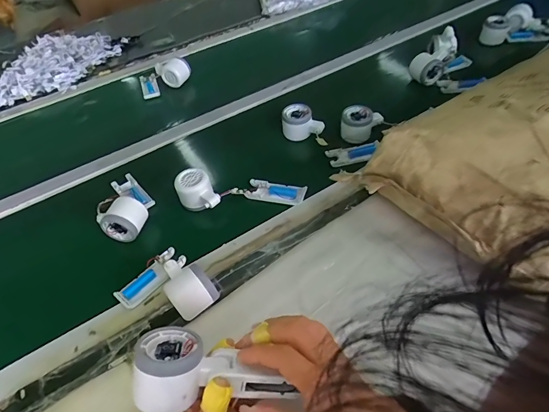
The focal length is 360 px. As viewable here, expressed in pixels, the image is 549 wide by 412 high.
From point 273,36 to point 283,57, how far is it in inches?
4.33

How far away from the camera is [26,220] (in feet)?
2.357

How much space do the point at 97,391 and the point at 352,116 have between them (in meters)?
0.588

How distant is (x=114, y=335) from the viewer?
1.573 ft

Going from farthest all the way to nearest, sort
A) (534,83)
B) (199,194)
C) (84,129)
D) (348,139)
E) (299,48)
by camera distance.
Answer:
(299,48) > (84,129) > (348,139) > (199,194) > (534,83)

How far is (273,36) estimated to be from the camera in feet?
4.624

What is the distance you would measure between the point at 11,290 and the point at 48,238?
4.57 inches

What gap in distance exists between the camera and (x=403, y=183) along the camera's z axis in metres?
0.482

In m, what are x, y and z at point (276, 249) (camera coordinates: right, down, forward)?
(0.003, 0.066, 0.538)

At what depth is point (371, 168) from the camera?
51.8 cm

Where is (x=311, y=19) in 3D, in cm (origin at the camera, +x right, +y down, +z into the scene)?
(13.2, -66.0, 126.8)

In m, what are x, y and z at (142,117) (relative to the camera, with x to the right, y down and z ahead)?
(-0.336, -0.225, 0.914)

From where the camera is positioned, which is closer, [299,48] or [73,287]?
[73,287]

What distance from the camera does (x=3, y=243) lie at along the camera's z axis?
2.284ft

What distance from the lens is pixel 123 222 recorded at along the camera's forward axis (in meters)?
0.555

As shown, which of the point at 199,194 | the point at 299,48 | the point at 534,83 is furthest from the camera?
the point at 299,48

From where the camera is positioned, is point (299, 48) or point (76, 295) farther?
point (299, 48)

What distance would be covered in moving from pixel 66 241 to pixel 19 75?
464mm

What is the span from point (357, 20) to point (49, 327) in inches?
48.50

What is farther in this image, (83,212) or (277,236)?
(83,212)

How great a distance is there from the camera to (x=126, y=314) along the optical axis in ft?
1.631

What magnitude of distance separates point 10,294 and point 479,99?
0.887m

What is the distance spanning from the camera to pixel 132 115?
2.984 ft
